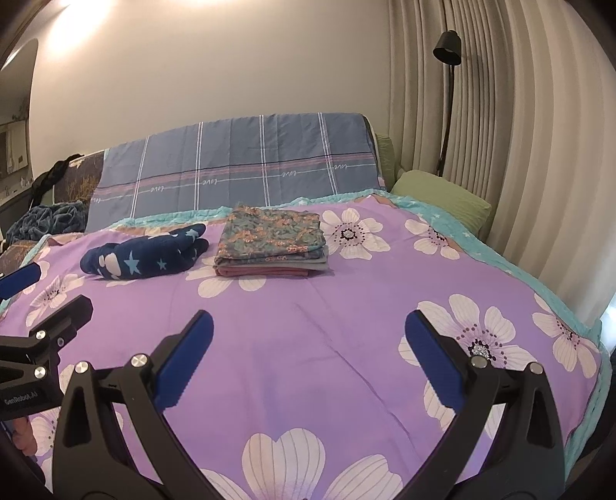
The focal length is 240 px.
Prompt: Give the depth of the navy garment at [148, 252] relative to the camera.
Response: 45.2 cm

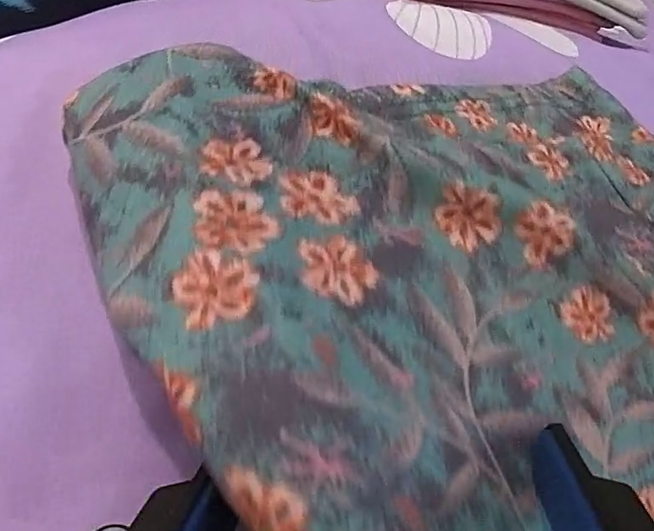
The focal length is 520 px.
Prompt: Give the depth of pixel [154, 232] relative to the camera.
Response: 11.7 cm

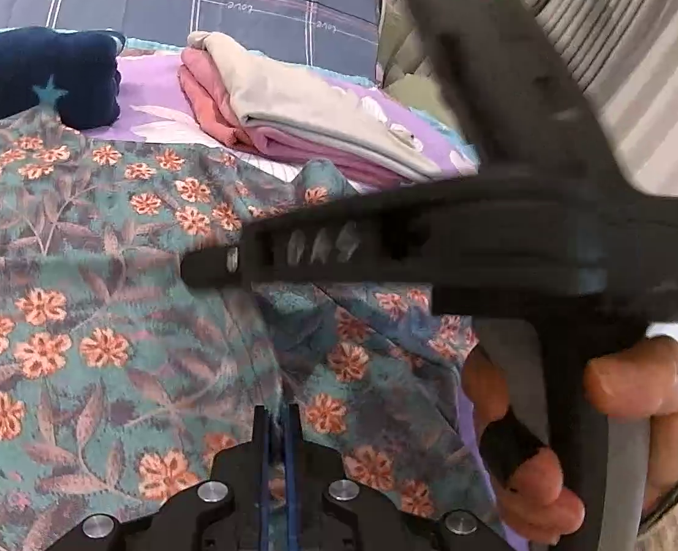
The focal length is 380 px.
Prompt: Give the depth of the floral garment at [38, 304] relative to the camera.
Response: 10.8 cm

